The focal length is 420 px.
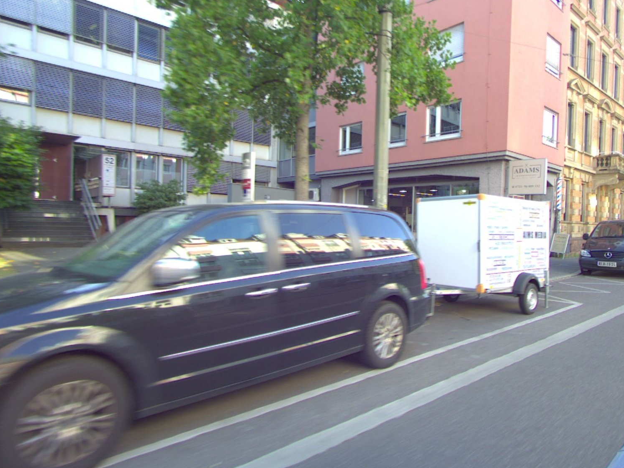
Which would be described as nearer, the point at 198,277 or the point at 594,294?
the point at 198,277

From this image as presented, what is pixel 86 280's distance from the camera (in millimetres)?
2965

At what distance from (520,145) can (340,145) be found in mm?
9177

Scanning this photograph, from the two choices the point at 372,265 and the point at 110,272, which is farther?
the point at 372,265

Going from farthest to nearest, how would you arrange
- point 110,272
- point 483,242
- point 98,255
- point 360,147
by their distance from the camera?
point 360,147 > point 483,242 > point 98,255 > point 110,272

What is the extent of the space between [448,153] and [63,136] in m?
17.7

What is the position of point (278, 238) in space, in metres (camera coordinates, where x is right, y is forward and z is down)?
(-0.28, 3.48, 0.04)

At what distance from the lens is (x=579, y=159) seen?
821 inches

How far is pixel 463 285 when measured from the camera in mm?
7083

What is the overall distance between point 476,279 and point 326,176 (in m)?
17.1

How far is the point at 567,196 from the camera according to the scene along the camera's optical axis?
19948 millimetres

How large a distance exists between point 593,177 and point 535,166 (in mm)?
10163

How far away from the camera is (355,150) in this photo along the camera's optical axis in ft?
70.4

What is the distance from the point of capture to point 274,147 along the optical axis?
27.4m

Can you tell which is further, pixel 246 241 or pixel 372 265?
pixel 372 265

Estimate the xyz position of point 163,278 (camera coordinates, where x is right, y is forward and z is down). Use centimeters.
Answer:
(-101, 283, 29)

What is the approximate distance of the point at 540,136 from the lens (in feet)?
56.3

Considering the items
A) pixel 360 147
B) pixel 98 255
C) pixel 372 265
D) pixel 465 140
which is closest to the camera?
pixel 98 255

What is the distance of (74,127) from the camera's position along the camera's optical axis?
65.5 ft

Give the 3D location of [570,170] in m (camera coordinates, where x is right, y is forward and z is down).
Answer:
(12.57, 20.17, -2.97)

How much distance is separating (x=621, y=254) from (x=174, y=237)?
14.4 metres

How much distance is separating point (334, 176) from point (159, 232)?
20113 millimetres

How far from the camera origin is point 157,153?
22.5m
